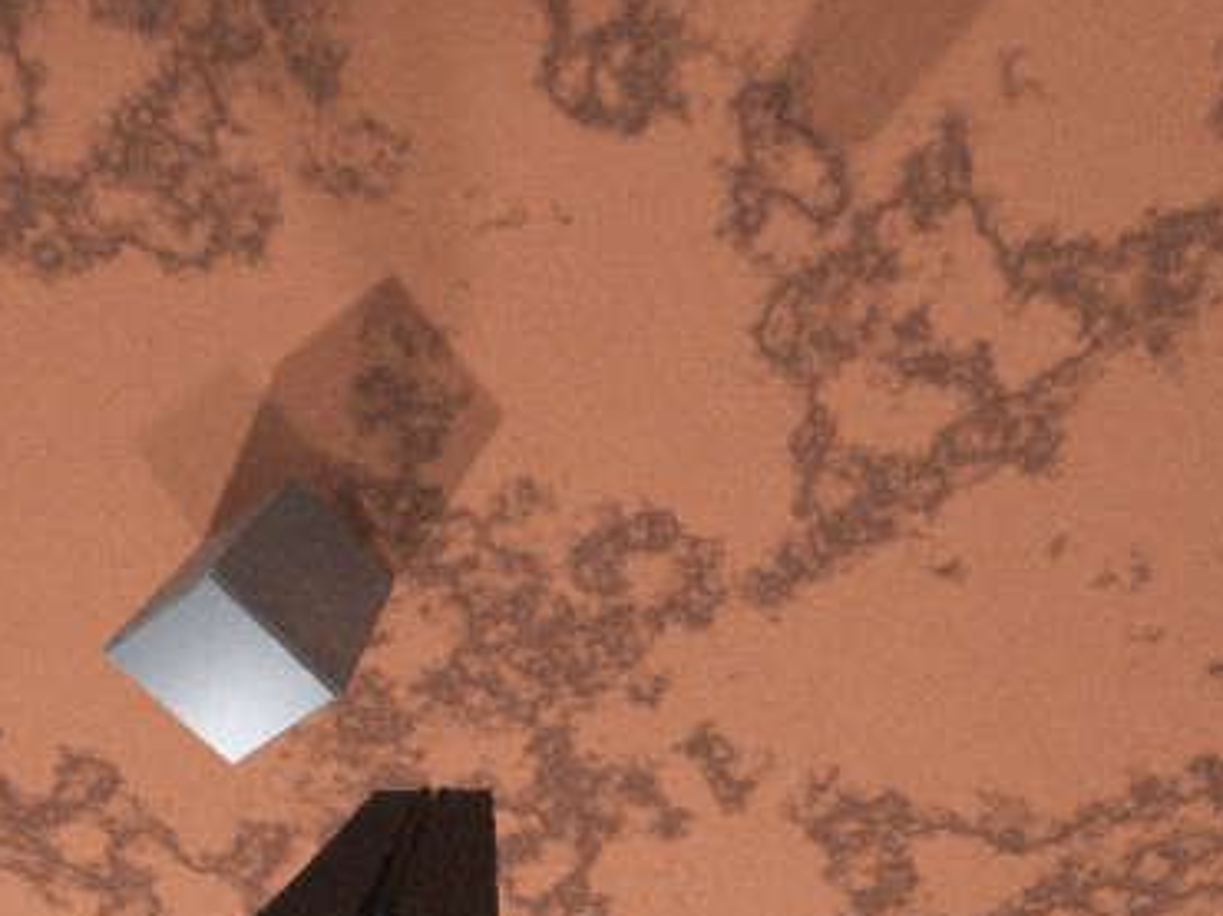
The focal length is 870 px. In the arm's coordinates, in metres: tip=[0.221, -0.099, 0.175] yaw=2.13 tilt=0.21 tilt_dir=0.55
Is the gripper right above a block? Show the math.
Block: at (256, 623)
Where the gripper would land: (501, 544)
Error right in the picture ≈ -0.042 m
Error up in the picture ≈ 0.009 m, ignoring height (the point only appears below the landing spot because of the viewpoint)
Picture right, in the arm's axes = (cos(yaw), sin(yaw)) = (cos(2.13), sin(2.13)) = (-0.531, 0.848)
Picture up, in the arm's axes = (-sin(yaw), cos(yaw)) = (-0.848, -0.531)
Move = error right × picture right + error up × picture up = -0.042 × (-0.531, 0.848) + 0.009 × (-0.848, -0.531) = (0.015, -0.040) m
Goal = tip + move = (0.221, -0.099) + (0.015, -0.040) = (0.236, -0.139) m
Length of the move = √(0.015² + (-0.040)²) = 0.043 m
Lined up (within 0.02 m)? 0.043 ≥ 0.02, so no
